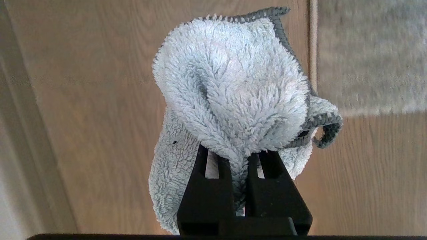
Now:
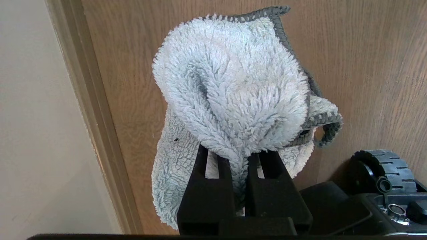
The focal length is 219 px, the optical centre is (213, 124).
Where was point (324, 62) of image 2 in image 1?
[348, 202]
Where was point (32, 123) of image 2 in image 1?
out of view
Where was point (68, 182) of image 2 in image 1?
out of view
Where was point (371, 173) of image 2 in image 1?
out of view
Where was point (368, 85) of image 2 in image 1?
[406, 224]
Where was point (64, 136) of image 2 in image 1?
out of view
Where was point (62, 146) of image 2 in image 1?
out of view
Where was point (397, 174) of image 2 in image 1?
out of view
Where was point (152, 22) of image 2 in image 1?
[135, 170]
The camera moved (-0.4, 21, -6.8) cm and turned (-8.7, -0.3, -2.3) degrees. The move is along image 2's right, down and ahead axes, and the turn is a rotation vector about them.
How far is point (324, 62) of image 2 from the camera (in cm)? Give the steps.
Match in image 1: (348, 202)
Lens distortion: small
Without the rotation = (348, 202) rotated by (8.7, 0.3, 2.3) degrees = (341, 171)
Shift in y = 171 - 62 = 109 px
Pixels from centre = 171 - 124 = 47 px
Depth = (focal length * move down - pixels from centre * move ahead) / shift = (219 * 21 - 47 * (-6.8)) / 109 = (4599 - (-319.6)) / 109 = 4918.6 / 109 = 45.1 cm
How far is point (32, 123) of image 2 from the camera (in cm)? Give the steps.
Match in image 1: out of view, so can't triangulate
Estimated depth: about 30.9 cm
